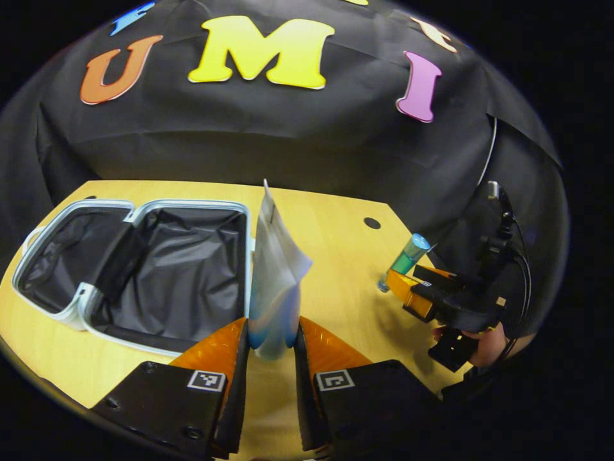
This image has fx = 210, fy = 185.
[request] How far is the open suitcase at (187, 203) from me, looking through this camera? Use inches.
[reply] Approximately 13.1 inches.
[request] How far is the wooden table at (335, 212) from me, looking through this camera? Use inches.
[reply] Approximately 22.5 inches.
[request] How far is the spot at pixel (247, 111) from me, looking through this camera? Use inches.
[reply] Approximately 15.9 inches.
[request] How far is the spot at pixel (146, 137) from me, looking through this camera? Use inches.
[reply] Approximately 14.3 inches.
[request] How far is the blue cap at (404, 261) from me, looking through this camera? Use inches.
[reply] Approximately 12.8 inches.
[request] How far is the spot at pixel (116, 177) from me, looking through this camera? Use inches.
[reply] Approximately 15.9 inches.
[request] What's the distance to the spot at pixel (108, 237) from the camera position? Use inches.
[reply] The camera is 8.3 inches from the spot at pixel (108, 237).
